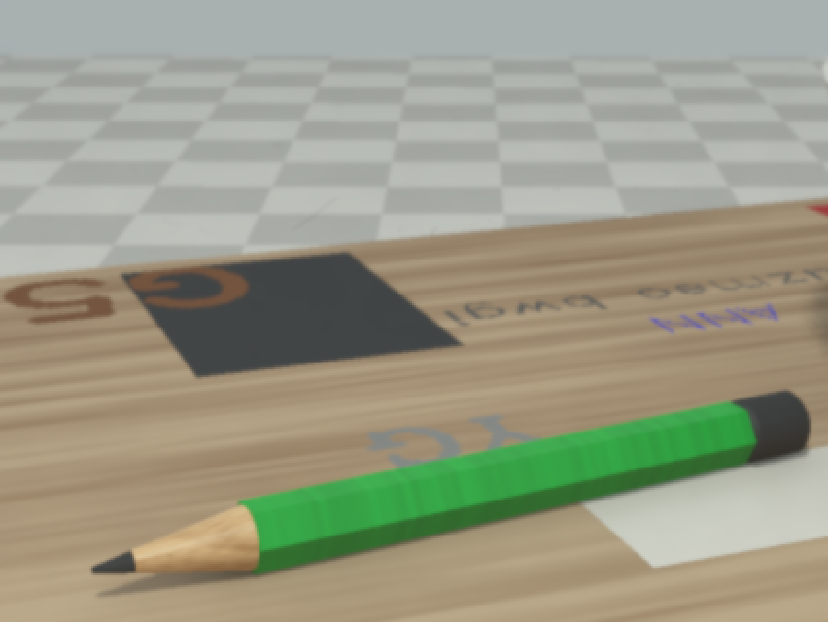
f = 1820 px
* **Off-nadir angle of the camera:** 73 deg
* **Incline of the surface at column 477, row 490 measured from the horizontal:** 60 deg
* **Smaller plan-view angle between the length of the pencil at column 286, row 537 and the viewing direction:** 63 deg
